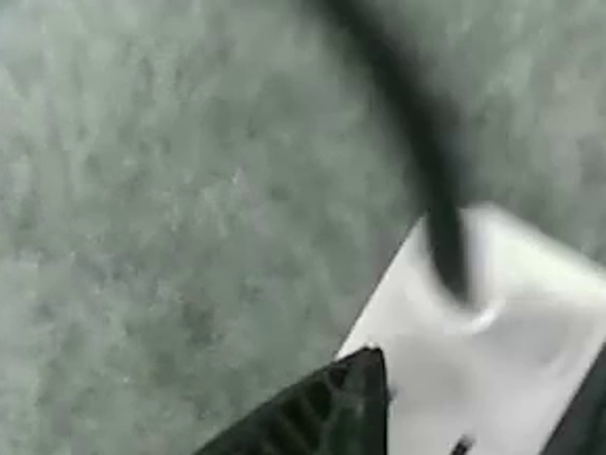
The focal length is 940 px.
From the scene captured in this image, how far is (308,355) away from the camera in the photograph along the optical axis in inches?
5.85

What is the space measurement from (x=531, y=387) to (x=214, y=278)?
0.176ft

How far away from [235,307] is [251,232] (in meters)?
0.01

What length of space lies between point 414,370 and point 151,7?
0.245ft

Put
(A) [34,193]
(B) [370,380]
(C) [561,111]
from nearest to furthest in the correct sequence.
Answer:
(B) [370,380], (C) [561,111], (A) [34,193]

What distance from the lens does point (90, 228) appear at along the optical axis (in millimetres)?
160

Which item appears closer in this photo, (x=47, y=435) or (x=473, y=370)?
(x=473, y=370)

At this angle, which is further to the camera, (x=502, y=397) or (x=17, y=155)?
(x=17, y=155)

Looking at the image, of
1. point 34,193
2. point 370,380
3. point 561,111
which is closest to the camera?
point 370,380

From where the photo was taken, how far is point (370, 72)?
0.15m

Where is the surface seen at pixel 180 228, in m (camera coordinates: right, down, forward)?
(-0.019, 0.000, 0.156)

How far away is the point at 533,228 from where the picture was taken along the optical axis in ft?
0.46

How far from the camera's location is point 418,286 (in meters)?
0.14

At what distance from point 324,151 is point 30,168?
0.05 metres

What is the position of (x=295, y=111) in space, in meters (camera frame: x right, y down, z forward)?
(-0.001, -0.019, 0.153)

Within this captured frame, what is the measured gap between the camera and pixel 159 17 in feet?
0.53

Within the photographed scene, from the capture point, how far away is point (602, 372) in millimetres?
136

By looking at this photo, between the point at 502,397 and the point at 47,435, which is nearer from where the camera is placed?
the point at 502,397

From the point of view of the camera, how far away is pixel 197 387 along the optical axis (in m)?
0.15

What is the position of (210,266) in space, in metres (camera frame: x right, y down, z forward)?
(-0.014, 0.006, 0.154)

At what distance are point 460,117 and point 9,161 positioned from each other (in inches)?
2.93

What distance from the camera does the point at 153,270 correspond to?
15.6 centimetres

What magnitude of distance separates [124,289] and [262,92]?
0.04m
